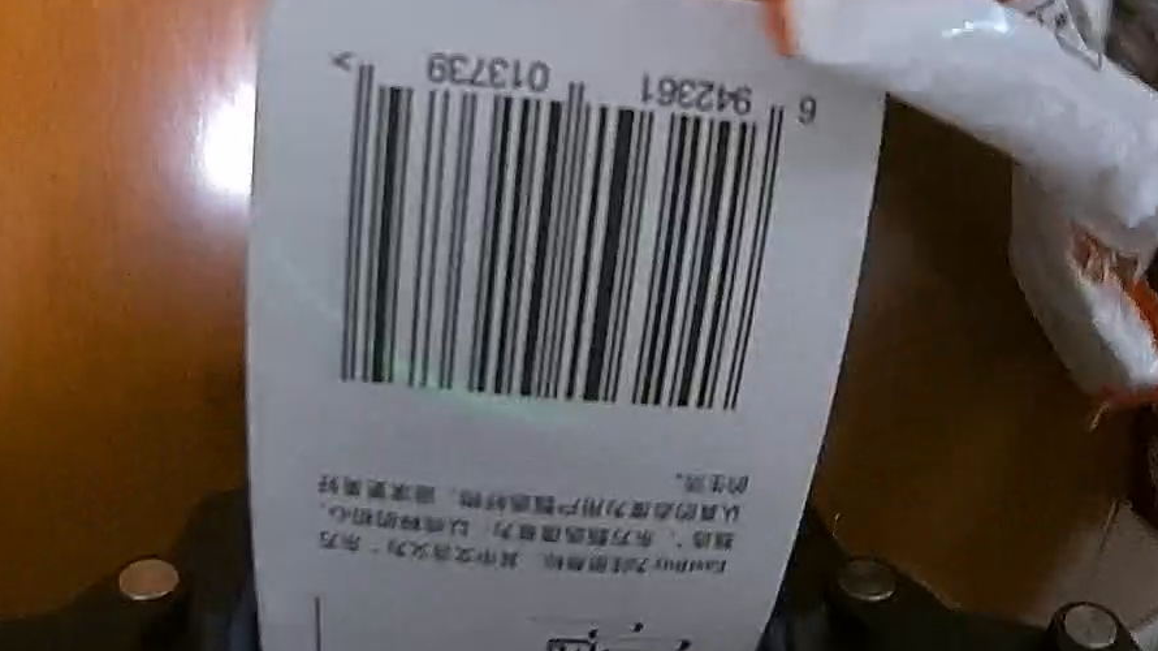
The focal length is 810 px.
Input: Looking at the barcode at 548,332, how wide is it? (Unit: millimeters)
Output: 37 mm
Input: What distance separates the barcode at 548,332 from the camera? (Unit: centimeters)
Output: 7.0 cm
